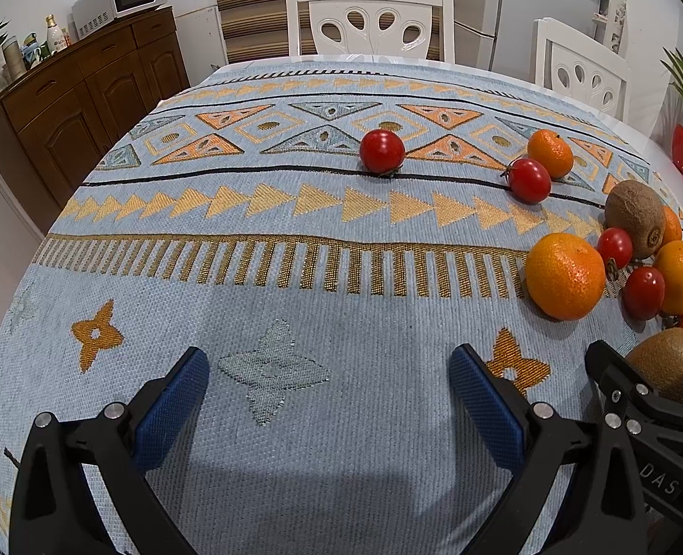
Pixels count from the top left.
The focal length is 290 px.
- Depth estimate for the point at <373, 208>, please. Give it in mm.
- approx. 160 mm
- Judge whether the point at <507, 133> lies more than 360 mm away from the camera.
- no
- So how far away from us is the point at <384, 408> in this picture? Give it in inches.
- approx. 4.0 in
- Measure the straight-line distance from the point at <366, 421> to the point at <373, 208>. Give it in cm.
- approx. 11.0 cm
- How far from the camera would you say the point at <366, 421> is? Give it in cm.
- approx. 9.9 cm
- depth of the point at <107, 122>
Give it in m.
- approx. 0.784 m
